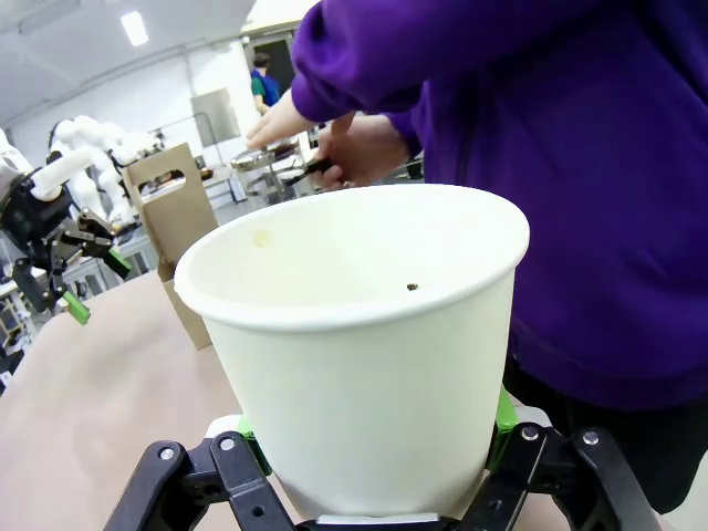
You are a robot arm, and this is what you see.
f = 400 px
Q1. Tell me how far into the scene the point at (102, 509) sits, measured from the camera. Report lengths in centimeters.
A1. 24.2 cm

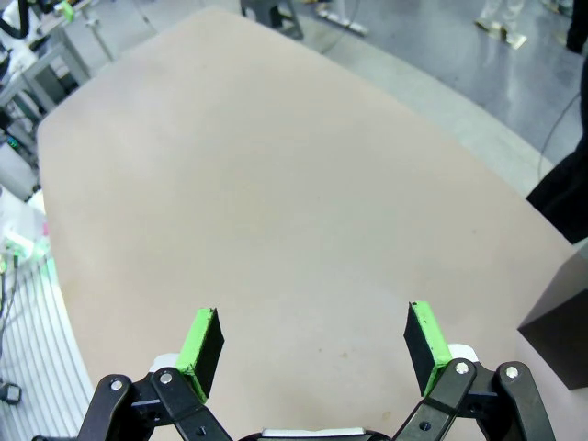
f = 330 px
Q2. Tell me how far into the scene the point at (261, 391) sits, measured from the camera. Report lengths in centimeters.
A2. 32.6 cm

